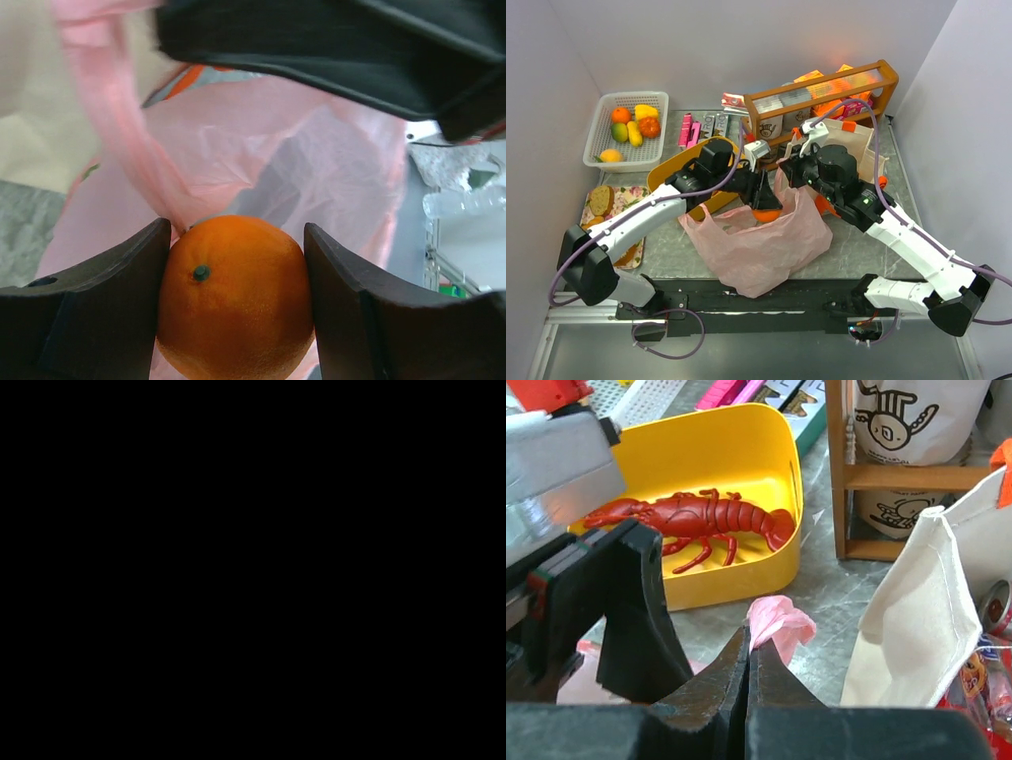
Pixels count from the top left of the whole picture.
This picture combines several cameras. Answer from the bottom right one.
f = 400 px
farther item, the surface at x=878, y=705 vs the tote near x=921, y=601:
the surface at x=878, y=705
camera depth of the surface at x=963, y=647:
186 millimeters
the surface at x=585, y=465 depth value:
109 millimeters
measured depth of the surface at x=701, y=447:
511 millimeters
